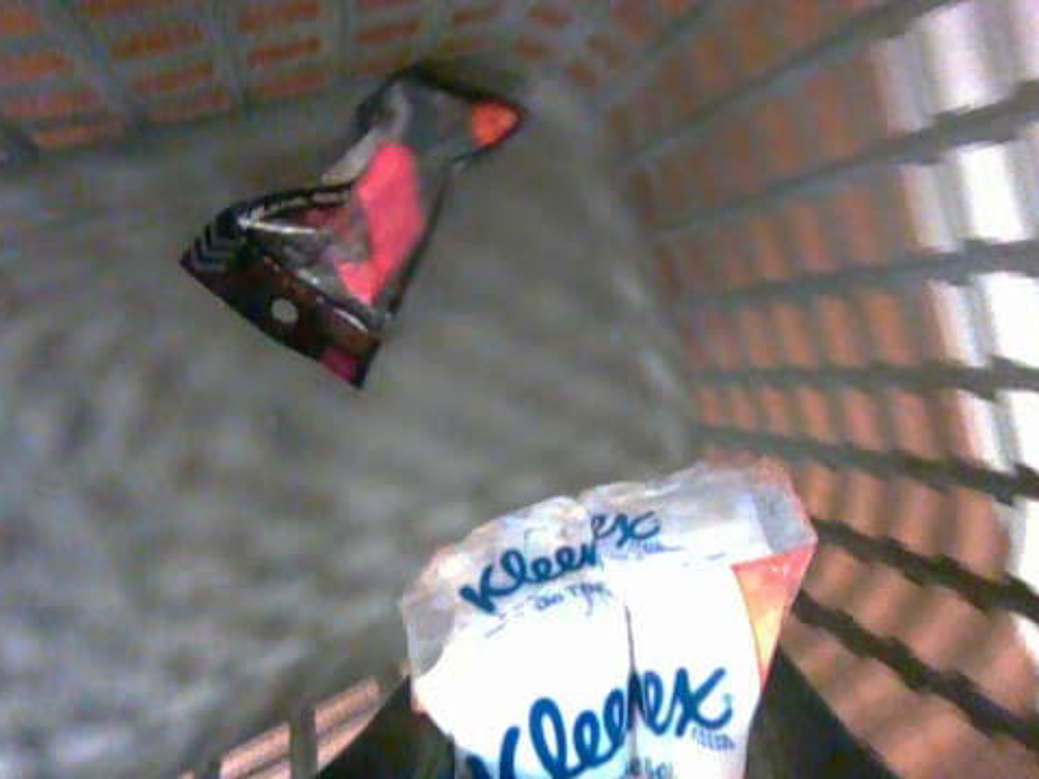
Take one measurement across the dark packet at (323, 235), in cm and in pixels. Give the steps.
True size ≈ 12.2 cm
Opposite edges: (265, 331), (427, 65)
Size in the image = √((427 - 265)² + (331 - 65)²) = 311 px
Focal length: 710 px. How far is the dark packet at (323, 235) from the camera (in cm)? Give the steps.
Depth = focal length · true size / size in the image = 710 · 12.2 / 311 = 27.9 cm
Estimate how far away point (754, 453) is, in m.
0.316
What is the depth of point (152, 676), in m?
0.274
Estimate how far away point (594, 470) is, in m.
0.340
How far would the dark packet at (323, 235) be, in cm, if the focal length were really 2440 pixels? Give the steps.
Depth = focal length · true size / size in the image = 2440 · 12.2 / 311 = 95.7 cm
